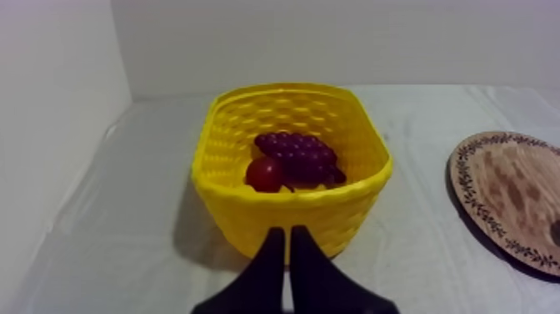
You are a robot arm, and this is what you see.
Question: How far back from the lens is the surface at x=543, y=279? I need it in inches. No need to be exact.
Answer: That's 10 in.

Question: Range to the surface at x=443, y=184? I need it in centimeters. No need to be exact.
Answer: 39 cm.

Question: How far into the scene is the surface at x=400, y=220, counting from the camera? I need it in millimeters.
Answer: Approximately 355 mm.

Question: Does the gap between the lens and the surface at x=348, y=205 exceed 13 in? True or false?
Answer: False

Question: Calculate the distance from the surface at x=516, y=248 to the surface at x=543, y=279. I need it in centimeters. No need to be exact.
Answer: ~5 cm

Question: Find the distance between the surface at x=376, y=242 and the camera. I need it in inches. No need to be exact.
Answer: The surface at x=376, y=242 sits about 13 in away.

